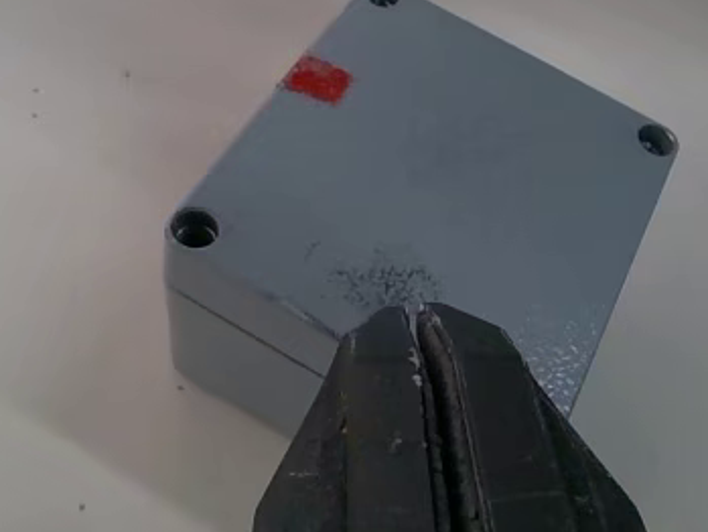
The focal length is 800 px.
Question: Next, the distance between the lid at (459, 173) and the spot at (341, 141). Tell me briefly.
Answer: Around 0.022 m, point to point.

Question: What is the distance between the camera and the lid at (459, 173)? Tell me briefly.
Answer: About 0.146 m from the camera.

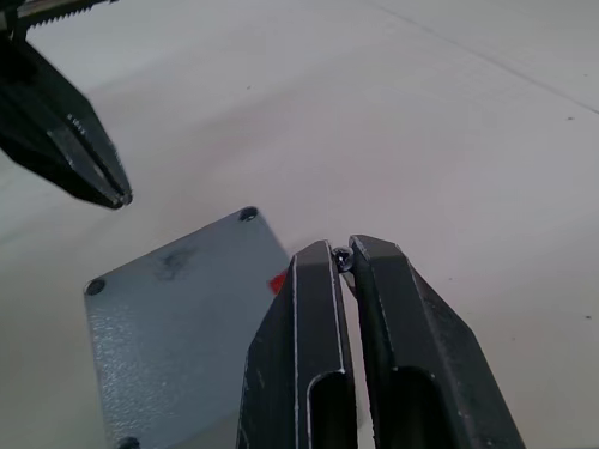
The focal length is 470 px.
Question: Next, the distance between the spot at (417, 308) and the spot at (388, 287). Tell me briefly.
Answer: Around 0.006 m, point to point.

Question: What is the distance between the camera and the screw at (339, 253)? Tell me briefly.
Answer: About 0.092 m from the camera.

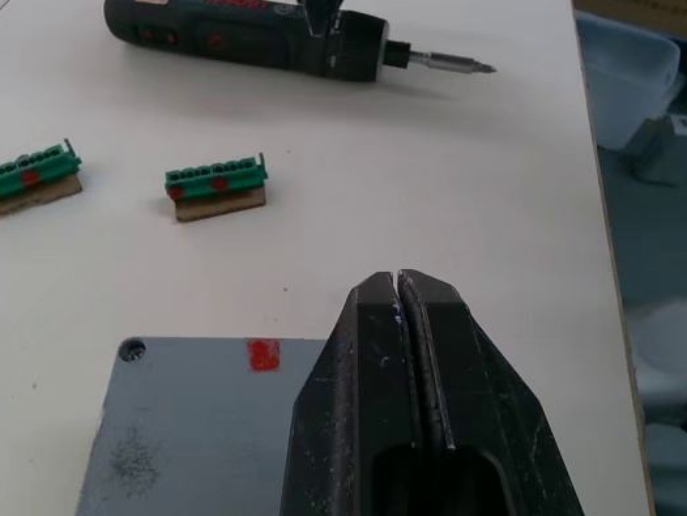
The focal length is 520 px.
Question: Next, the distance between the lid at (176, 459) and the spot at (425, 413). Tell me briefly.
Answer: Around 0.098 m, point to point.

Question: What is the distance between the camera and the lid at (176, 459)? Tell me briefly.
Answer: About 0.138 m from the camera.

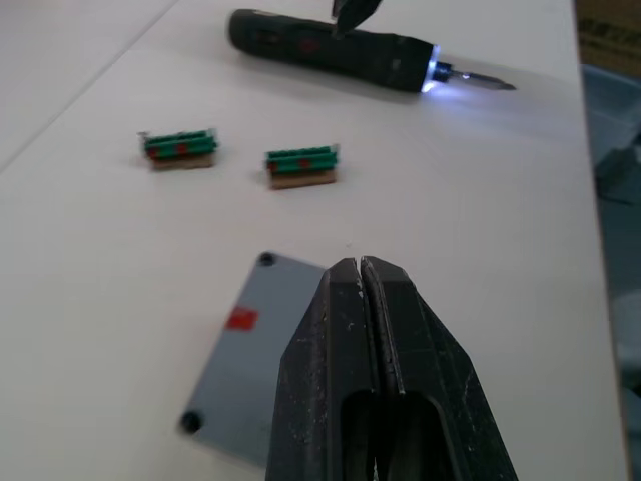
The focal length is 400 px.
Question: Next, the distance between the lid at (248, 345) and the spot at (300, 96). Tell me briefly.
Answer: Around 0.233 m, point to point.

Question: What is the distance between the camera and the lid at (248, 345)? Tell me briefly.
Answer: About 0.147 m from the camera.

